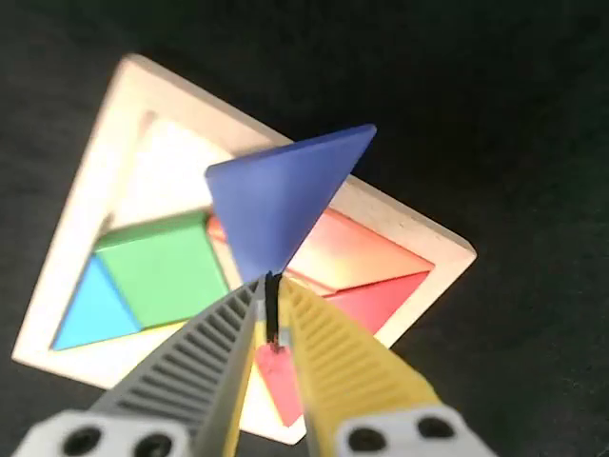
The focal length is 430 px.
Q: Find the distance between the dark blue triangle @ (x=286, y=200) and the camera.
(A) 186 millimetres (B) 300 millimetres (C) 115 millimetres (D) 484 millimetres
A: C
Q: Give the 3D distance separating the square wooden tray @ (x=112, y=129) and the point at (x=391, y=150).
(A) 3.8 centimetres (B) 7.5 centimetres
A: B
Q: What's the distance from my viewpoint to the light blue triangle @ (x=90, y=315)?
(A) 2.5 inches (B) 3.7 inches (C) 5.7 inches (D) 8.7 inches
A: C
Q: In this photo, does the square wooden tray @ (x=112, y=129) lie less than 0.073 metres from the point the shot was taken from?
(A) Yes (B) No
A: B
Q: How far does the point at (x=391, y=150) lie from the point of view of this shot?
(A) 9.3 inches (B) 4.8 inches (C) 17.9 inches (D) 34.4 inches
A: B
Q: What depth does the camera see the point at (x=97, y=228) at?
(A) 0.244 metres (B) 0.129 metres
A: B
